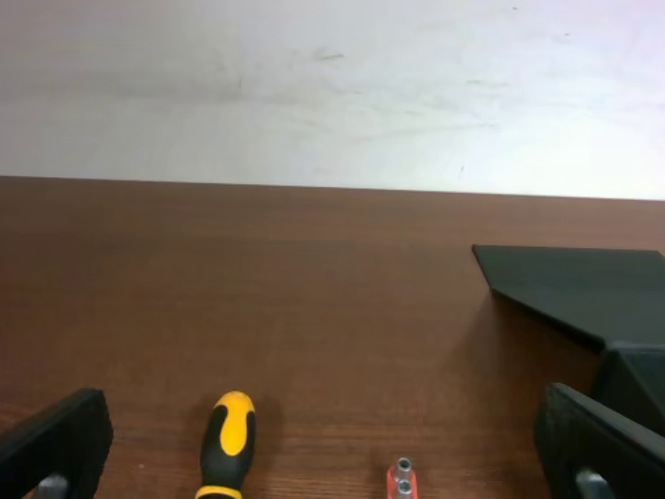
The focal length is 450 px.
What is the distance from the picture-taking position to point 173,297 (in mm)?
405

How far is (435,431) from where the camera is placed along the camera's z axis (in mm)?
291

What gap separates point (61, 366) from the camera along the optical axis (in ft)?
1.082

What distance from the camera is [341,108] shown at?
574 millimetres

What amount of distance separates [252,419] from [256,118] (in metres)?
0.420

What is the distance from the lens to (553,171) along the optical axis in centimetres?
60.7

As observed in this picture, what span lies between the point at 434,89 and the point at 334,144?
0.143m

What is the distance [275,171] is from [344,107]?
0.127 m

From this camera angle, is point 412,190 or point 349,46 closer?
point 349,46

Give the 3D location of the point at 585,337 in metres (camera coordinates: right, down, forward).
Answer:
(0.155, 0.054, 0.277)

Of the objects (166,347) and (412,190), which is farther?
(412,190)

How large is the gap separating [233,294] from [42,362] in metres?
0.156

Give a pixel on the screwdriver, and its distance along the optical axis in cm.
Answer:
[227, 437], 24.7 cm

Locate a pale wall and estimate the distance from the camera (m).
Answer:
(324,83), 0.560 m

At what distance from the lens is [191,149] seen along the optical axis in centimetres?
60.6

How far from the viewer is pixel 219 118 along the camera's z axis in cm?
58.5

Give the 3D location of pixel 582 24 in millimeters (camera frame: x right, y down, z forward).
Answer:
(288, -260, 518)

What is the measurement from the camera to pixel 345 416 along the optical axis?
29.9 cm

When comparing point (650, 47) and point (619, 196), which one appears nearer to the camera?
point (650, 47)
